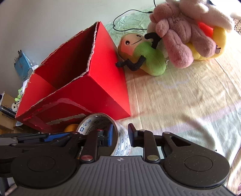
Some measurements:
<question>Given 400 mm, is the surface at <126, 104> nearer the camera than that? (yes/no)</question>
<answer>yes</answer>
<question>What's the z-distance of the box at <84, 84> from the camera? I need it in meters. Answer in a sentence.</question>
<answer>The box at <84, 84> is at a depth of 0.128 m.</answer>
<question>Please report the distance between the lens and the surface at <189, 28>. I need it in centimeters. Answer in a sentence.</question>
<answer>The distance from the camera to the surface at <189, 28> is 14.7 cm.</answer>
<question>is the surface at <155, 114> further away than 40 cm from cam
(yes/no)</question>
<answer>no</answer>
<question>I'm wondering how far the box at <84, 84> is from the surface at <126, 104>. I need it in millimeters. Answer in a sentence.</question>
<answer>The direct distance between the surface at <126, 104> and the box at <84, 84> works out to 103 mm.</answer>
